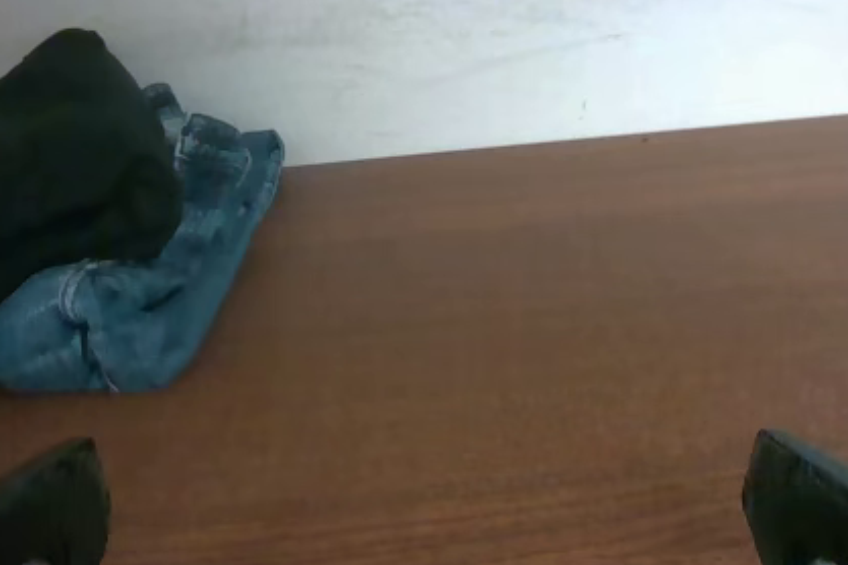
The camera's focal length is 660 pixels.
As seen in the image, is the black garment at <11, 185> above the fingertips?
yes
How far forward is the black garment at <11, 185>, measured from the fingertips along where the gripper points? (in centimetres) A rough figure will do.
29 centimetres
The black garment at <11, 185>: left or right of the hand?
left
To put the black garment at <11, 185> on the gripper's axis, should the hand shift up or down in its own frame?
down
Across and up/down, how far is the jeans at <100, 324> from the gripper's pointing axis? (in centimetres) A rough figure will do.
17 centimetres left, 12 centimetres down
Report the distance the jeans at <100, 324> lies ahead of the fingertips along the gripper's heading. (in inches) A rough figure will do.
8 inches
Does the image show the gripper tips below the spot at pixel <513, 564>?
no
